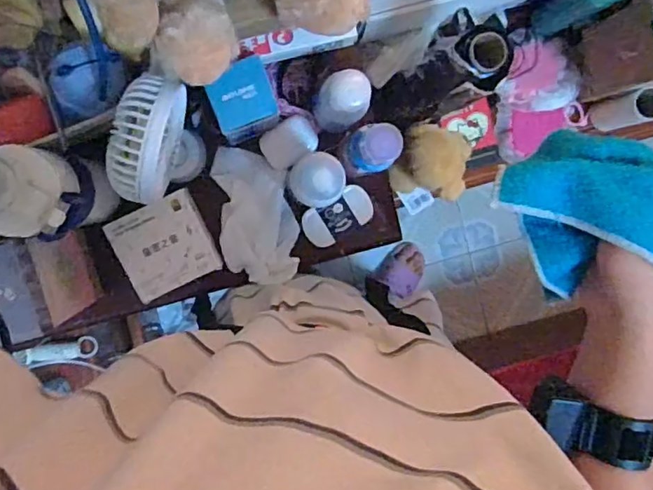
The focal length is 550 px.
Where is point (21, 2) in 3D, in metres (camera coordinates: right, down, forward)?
(-0.251, -0.199, 0.448)

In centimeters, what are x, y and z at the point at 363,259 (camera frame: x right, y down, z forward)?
(9.4, 3.6, 139.4)

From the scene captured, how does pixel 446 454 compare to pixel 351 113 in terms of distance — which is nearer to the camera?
pixel 446 454

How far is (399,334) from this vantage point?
0.40 metres

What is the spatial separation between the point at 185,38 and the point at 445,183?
0.41 m

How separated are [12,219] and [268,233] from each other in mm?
258

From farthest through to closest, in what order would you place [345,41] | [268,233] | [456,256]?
1. [456,256]
2. [268,233]
3. [345,41]

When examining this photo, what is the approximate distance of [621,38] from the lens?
27.83 inches

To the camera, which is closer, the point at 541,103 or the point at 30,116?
the point at 30,116

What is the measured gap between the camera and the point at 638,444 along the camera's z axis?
1.268 feet

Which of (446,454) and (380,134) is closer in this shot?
(446,454)

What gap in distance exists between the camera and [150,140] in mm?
397

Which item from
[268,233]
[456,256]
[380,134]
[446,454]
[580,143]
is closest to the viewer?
[446,454]

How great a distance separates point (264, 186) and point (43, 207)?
0.24m

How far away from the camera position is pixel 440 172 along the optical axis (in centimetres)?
68.4

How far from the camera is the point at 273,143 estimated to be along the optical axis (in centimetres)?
59.7

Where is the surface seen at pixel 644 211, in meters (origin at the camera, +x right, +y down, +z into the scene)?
(0.203, -0.021, 0.359)

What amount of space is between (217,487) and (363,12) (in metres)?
0.34

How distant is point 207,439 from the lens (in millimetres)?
209

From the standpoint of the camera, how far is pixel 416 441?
261 mm

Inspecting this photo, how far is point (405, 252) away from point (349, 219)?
2.682ft

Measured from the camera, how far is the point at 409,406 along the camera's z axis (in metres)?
0.30

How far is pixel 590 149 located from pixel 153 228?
0.40 m
